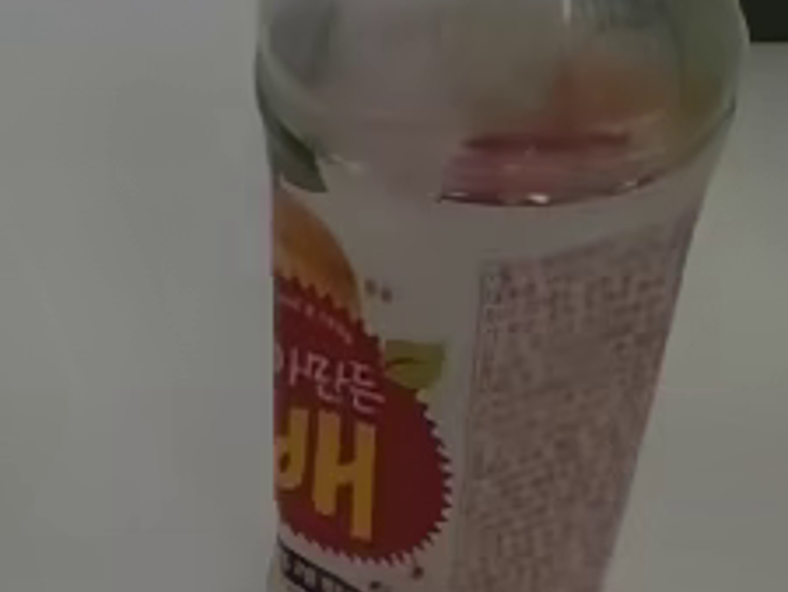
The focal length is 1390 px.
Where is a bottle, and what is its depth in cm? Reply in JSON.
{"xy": [499, 82], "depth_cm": 16.4}
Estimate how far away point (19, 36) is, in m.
0.453
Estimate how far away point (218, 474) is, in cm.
32.0
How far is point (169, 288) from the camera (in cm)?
36.6
